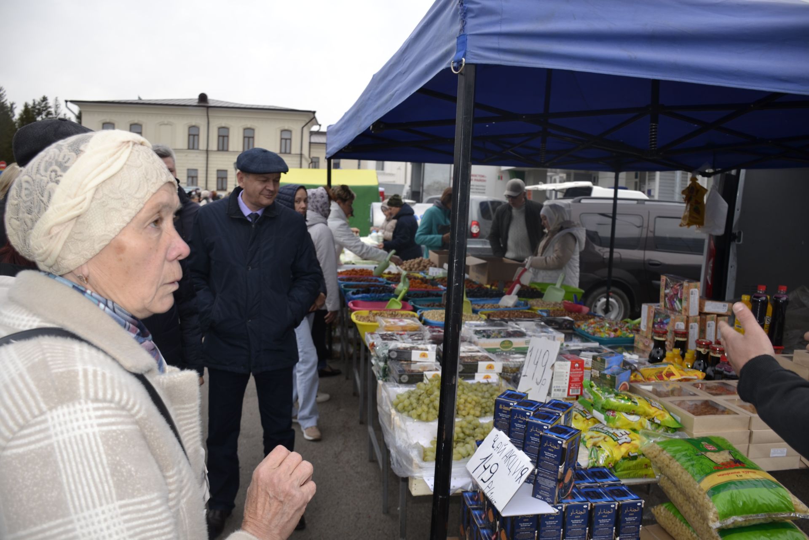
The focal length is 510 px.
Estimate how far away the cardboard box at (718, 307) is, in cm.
340.0
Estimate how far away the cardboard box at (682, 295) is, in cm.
340.4
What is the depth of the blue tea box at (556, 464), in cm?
175.7
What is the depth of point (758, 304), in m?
3.346
